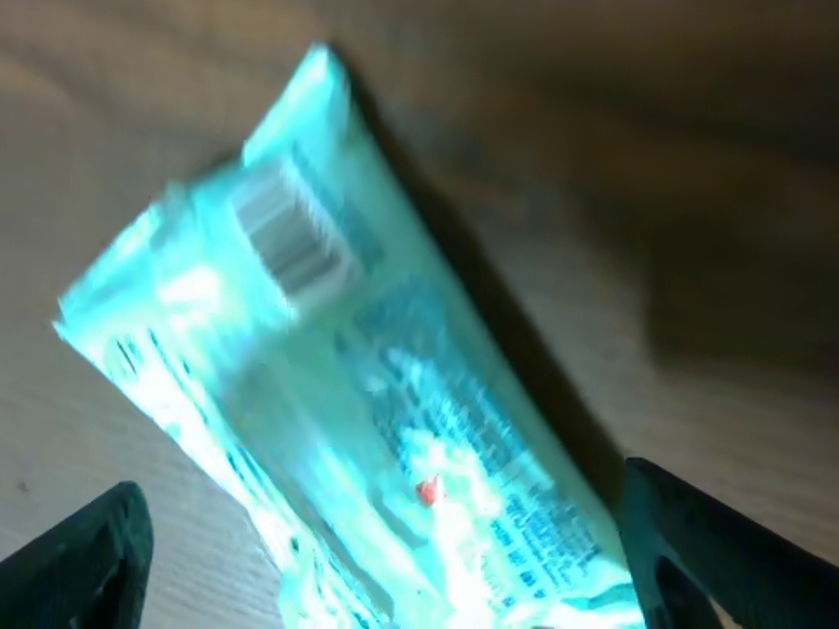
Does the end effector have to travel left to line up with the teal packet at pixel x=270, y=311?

Yes.

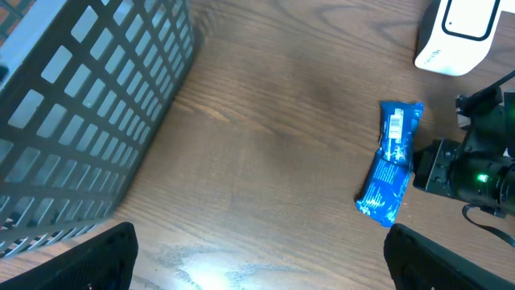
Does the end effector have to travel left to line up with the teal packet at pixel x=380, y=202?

No.

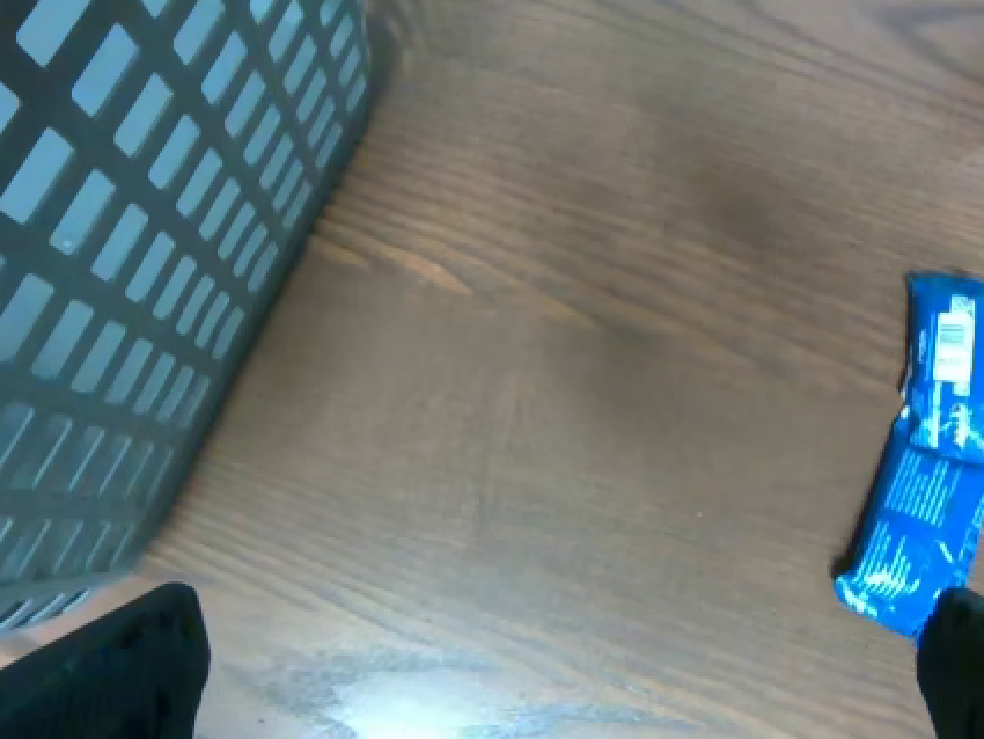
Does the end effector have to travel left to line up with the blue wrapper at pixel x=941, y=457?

No.

